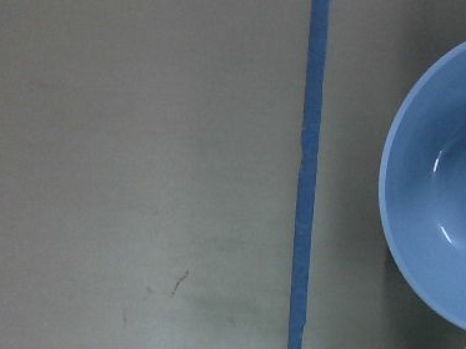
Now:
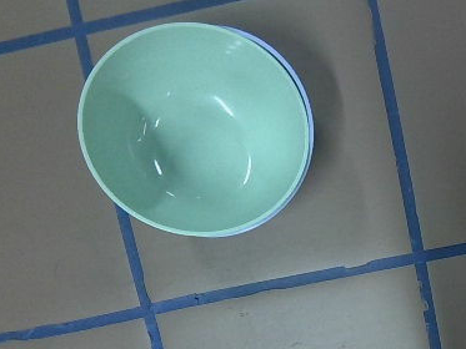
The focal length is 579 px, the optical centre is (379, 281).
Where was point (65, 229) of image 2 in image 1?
[212, 233]
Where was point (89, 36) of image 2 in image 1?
out of view
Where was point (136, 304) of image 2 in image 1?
out of view
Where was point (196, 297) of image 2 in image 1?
out of view
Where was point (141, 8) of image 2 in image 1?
out of view
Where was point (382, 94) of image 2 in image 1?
out of view
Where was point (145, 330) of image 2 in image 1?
out of view
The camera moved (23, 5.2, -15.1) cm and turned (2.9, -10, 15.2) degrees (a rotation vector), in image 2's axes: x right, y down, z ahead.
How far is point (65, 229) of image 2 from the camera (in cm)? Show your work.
Same point in image 1: (212, 233)
Lens distortion: small
With the camera's turn undone = (212, 233) rotated by (-2.9, 10, -15.2) degrees = (314, 294)
Disparity in x = 314 - 65 = 249 px
Pixels from centre = 314 - 379 = -65 px
Depth = (focal length × move right - pixels from centre × move ahead) / disparity = (579 × 23 - (-65) × (-15.1)) / 249 = (13317 - 981.5) / 249 = 12335.5 / 249 = 49.5 cm
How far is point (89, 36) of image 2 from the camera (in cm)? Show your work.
Same point in image 1: out of view, so can't triangulate
Estimated depth ≈ 47.9 cm
